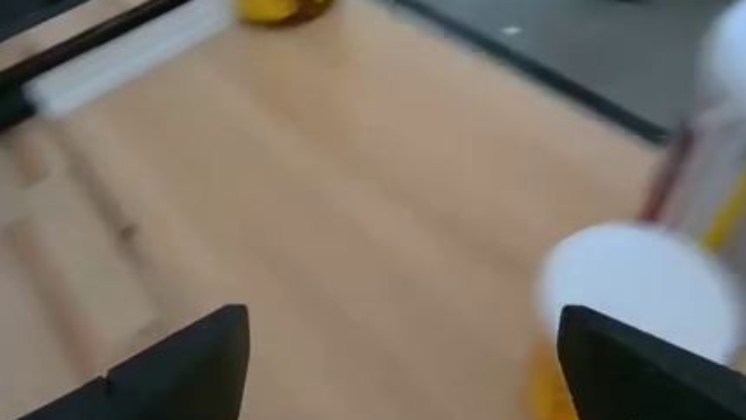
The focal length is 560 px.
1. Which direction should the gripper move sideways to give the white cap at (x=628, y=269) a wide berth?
left
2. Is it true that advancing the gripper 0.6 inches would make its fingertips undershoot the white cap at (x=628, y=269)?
yep
